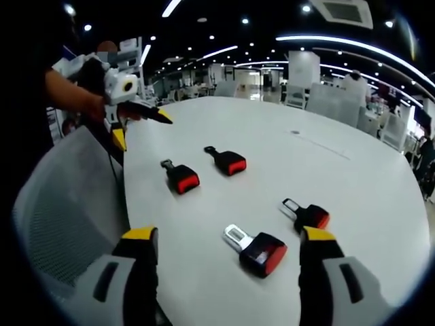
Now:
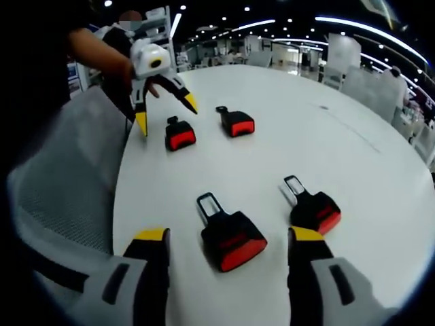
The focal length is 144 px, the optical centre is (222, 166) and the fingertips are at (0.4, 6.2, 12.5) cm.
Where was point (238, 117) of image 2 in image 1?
[230, 157]
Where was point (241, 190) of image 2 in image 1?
[252, 217]
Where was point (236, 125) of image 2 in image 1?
[231, 165]
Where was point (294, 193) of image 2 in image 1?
[293, 211]
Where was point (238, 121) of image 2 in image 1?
[232, 161]
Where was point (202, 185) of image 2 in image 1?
[219, 219]
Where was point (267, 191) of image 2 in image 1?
[271, 214]
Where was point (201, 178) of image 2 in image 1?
[216, 214]
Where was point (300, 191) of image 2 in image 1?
[295, 208]
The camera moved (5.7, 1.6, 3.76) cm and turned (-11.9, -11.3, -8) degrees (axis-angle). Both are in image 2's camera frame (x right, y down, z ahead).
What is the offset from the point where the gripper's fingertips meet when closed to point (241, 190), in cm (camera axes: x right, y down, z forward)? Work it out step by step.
Same point in image 1: (252, 217)
Lens distortion: small
Without the rotation = (252, 217) rotated by (11.9, 11.3, 8) degrees = (275, 193)
Parallax in x = 275 - 241 = 34 px
Pixels from centre = 275 - 222 = 53 px
Depth = (focal length * move right - pixels from centre * move ahead) / parallax = (144 * 5.7 - 53 * 3.76) / 34 = (820.8 - 199.28) / 34 = 621.52 / 34 = 18.3 cm
Right of the camera = (x - centre x) * depth / focal length = (241 - 222) * 18.3 / 144 = 2.4 cm
Down from the camera = (y - centre y) * depth / focal length = (190 - 166) * 18.3 / 144 = 3.1 cm
Offset = (right, down, depth) - fingertips = (2.4, 3.1, 18.3) - (0.4, 6.2, 12.5) = (2.0, -3.1, 5.8) cm
Between the fingers? no
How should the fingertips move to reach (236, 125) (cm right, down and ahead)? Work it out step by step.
Same point in image 1: (231, 165)
Lens distortion: small
Without the rotation = (231, 165) rotated by (11.9, 11.3, 8) degrees = (263, 137)
Parallax in x = 263 - 236 = 27 px
Pixels from centre = 263 - 222 = 41 px
Depth = (focal length * move right - pixels from centre * move ahead) / parallax = (144 * 5.7 - 41 * 3.76) / 27 = (820.8 - 154.16) / 27 = 666.64 / 27 = 24.7 cm
Right of the camera ~ 2.4 cm
Down from the camera ~ -7.3 cm
Offset = (right, down, depth) - fingertips = (2.4, -7.3, 24.7) - (0.4, 6.2, 12.5) = (2.0, -13.5, 12.2) cm
Between the fingers? no
